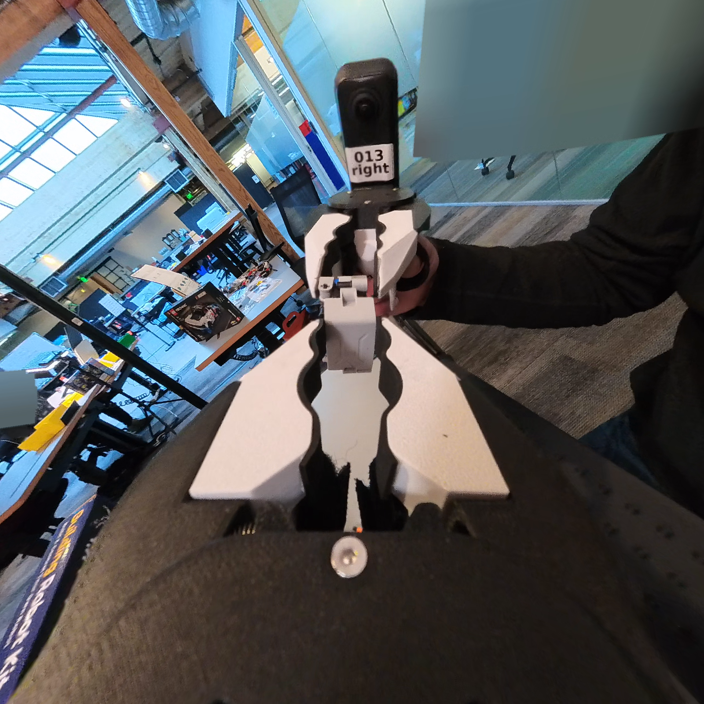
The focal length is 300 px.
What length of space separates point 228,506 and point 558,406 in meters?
1.291

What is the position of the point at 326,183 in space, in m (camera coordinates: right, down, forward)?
(-0.413, -2.736, 4.786)

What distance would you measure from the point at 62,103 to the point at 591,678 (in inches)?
260.93

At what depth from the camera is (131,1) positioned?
2.546m

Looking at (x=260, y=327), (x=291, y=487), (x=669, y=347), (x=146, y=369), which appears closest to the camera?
(x=291, y=487)

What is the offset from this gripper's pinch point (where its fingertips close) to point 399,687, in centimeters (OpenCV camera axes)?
(0.6, 5.8, -11.4)

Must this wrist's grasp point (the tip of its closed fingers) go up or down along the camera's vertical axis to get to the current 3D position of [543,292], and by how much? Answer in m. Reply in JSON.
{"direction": "up", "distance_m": 0.057}

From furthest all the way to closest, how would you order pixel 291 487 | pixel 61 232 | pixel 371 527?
pixel 61 232 > pixel 371 527 > pixel 291 487

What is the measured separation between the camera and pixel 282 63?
3158mm

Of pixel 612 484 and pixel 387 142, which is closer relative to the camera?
pixel 387 142

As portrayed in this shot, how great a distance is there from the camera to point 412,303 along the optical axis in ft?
0.962

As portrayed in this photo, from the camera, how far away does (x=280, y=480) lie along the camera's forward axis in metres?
0.066

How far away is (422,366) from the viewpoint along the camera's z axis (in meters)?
0.100

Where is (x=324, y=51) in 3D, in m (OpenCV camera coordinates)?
(-0.242, -2.662, 2.613)

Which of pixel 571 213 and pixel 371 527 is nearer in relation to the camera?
pixel 371 527

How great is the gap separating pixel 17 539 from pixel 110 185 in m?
5.437

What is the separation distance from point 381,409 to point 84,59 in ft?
19.355

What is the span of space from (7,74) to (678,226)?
4.631 metres

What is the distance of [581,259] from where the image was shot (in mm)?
359

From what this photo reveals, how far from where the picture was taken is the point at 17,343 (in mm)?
4786

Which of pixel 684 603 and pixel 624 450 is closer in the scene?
pixel 684 603

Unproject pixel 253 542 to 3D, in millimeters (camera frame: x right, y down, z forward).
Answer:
(-17, 33, 51)

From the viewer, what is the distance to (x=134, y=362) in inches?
52.00

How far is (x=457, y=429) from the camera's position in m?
0.077

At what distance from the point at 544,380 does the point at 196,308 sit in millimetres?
1751

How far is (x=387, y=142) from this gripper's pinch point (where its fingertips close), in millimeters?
174

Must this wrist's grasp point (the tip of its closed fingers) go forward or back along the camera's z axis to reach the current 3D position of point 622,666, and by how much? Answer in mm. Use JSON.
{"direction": "back", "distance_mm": 112}
